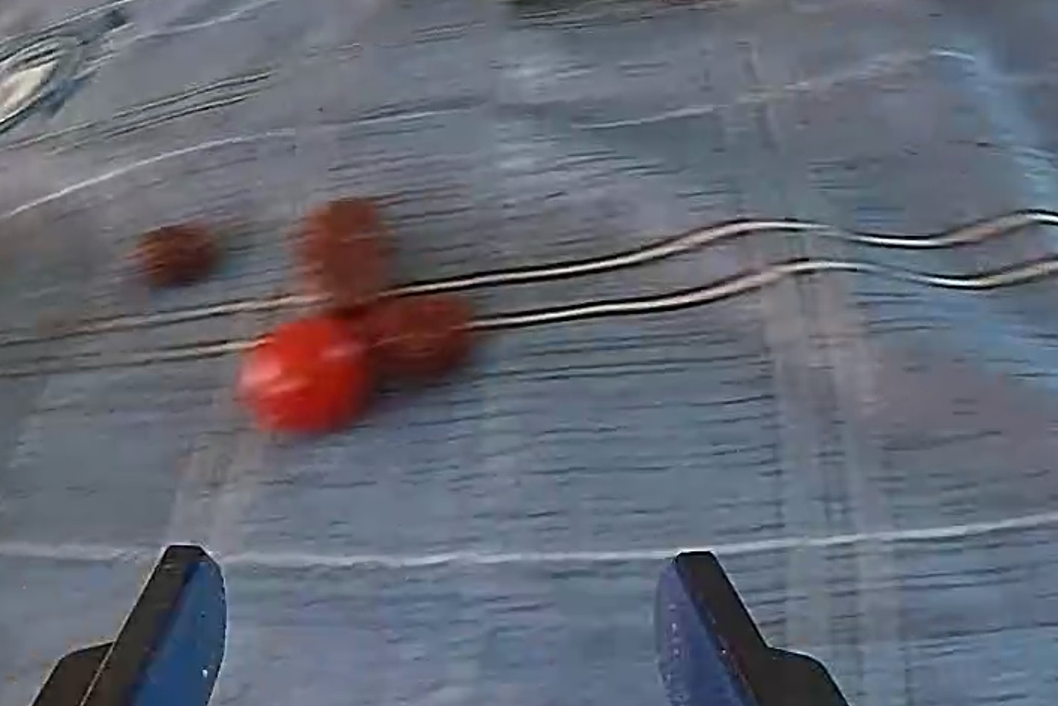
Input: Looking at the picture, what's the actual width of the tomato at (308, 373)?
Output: About 0.036 m.
